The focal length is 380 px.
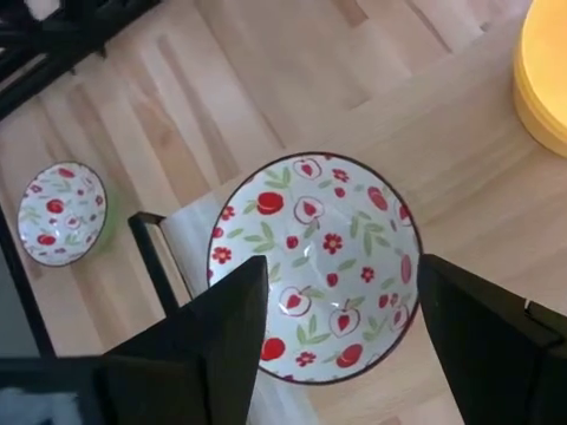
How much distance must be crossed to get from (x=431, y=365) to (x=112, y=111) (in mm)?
476

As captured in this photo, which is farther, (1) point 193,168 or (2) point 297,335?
(1) point 193,168

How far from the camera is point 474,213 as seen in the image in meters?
0.244

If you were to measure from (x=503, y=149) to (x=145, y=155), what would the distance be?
1.320ft

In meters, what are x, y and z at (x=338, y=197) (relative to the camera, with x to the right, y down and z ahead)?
(0.033, -0.009, 0.225)

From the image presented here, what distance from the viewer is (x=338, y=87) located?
1.413 feet

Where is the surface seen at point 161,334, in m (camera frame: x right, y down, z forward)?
(-0.020, 0.020, 0.065)

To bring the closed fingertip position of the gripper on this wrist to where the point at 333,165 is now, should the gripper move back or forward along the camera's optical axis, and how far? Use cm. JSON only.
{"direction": "forward", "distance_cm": 9.6}

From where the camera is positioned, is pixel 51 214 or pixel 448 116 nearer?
pixel 448 116

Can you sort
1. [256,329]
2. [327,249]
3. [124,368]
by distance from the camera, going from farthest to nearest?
1. [327,249]
2. [256,329]
3. [124,368]

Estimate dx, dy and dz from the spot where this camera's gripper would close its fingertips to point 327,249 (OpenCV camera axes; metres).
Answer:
(0.008, 0.003, 0.122)

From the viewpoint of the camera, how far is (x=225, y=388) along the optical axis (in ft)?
0.231

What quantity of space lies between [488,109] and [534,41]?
57mm

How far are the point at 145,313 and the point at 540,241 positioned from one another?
411mm

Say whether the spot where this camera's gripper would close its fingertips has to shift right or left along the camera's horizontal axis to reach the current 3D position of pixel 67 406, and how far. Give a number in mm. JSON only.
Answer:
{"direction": "left", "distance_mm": 40}

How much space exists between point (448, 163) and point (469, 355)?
0.201m

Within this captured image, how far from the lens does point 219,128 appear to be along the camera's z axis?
18.36 inches

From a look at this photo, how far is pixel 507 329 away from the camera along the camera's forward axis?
6.3 cm

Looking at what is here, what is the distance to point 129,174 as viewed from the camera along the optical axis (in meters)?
0.494

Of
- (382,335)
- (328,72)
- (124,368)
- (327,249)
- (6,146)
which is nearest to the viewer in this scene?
(124,368)

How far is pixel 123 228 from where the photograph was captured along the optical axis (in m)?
0.486

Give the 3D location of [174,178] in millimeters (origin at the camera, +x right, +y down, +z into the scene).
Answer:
(-131, -41, 475)

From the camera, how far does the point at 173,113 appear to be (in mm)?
487

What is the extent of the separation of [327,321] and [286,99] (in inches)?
11.86

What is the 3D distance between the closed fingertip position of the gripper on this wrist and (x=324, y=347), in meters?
0.109

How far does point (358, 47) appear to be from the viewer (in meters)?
0.430

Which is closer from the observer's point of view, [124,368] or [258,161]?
[124,368]
